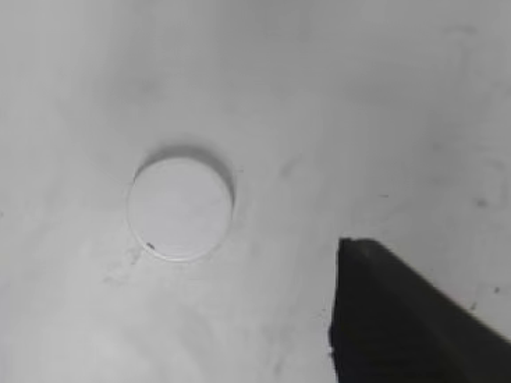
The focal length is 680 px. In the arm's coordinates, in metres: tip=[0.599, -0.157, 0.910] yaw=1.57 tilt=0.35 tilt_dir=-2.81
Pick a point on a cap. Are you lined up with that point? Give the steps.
Cap: pixel (181, 209)
Where the gripper would land: (197, 184)
Gap right in the image ≈ -0.006 m
Gap up in the image ≈ -0.010 m
Image right, in the arm's axes = (cos(yaw), sin(yaw)) = (cos(1.57), sin(1.57)) = (0.001, 1.000)
Image up, in the arm's axes = (-sin(yaw), cos(yaw)) = (-1.000, 0.001)
Move = gap right * image right + gap up * image up = -0.006 * (0.001, 1.000) + (-0.010) * (-1.000, 0.001) = (0.010, -0.006) m
New position = tip + move = (0.599, -0.157) + (0.010, -0.006) = (0.609, -0.163) m
Length of the move = sqrt(0.010^2 + (-0.006)^2) = 0.012 m
Lined up (within 0.02 m)? 0.012 < 0.02, so yes
